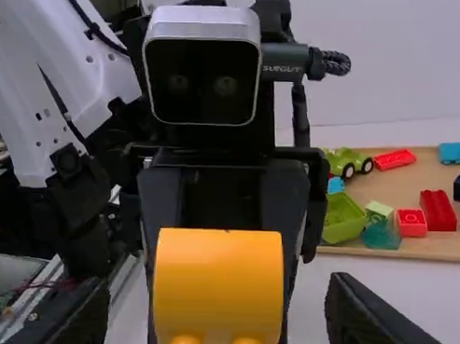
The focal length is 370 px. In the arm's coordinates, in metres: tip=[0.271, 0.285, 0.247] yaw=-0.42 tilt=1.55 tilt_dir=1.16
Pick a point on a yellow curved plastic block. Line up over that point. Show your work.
Yellow curved plastic block: pixel (218, 282)
Going straight down, the gripper lands at: (220, 295)
Offset right in the image ≈ 0.002 m
Offset up in the image ≈ -0.005 m (measured parallel to the ground, though from here the point appears above the landing spot)
Image right, in the arm's axes = (cos(yaw), sin(yaw)) = (cos(-0.42), sin(-0.42)) = (0.913, -0.408)
Image up, in the arm's axes = (-sin(yaw), cos(yaw)) = (0.408, 0.913)
Move = offset right · image right + offset up · image up = 0.002 · (0.913, -0.408) + (-0.005) · (0.408, 0.913) = (0.000, -0.005) m
Goal = tip + move = (0.271, 0.285) + (0.000, -0.005) = (0.271, 0.280) m
Length of the move = √(0.000² + (-0.005)²) = 0.005 m
Lined up already (within 0.02 m)? 0.005 < 0.02, so yes
